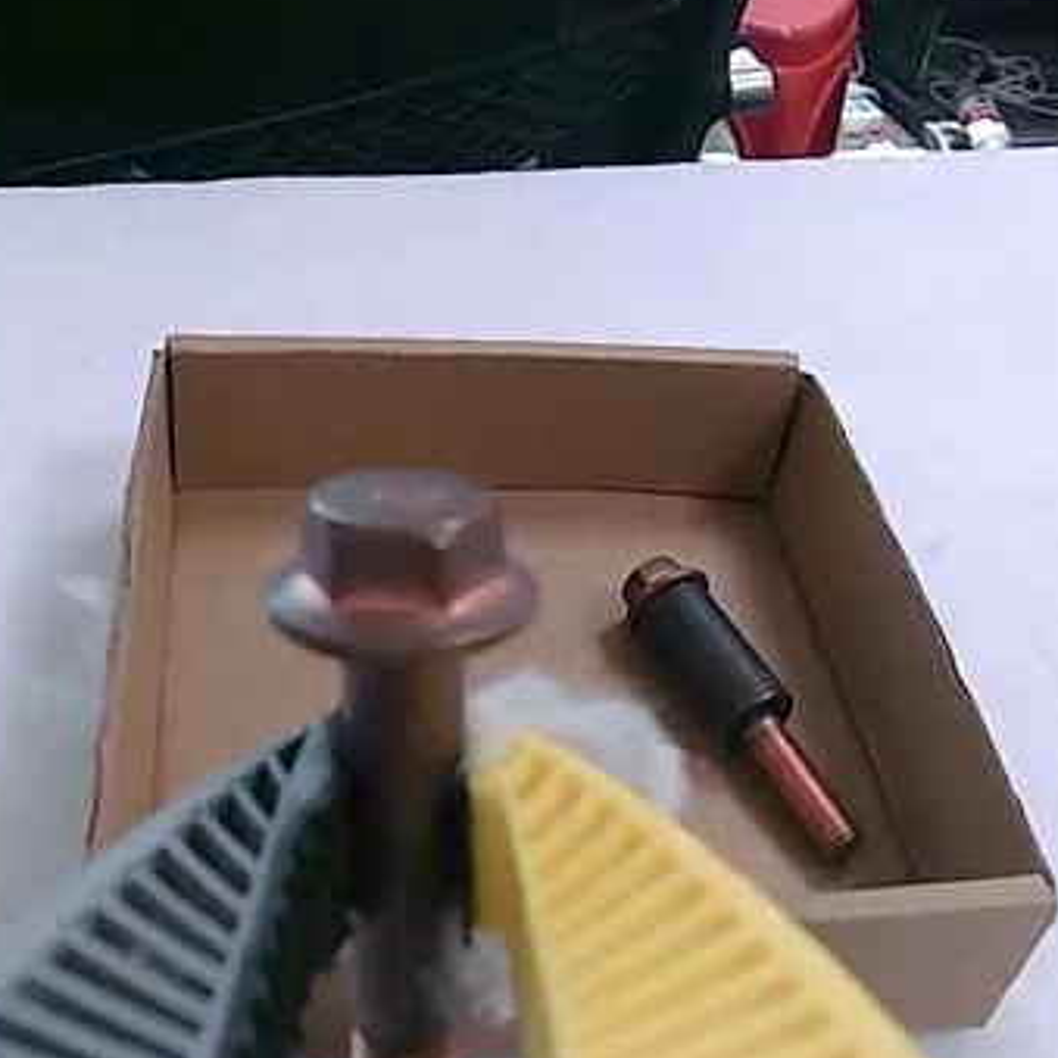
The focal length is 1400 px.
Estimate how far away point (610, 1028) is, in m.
0.090
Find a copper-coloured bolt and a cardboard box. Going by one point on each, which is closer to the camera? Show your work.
Copper-coloured bolt: at (738, 694), depth ~ 30.1 cm
Cardboard box: at (744, 482), depth ~ 36.5 cm
Comparison: 30.1 < 36.5
Answer: copper-coloured bolt
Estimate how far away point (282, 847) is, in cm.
10.5
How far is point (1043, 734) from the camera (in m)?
0.325
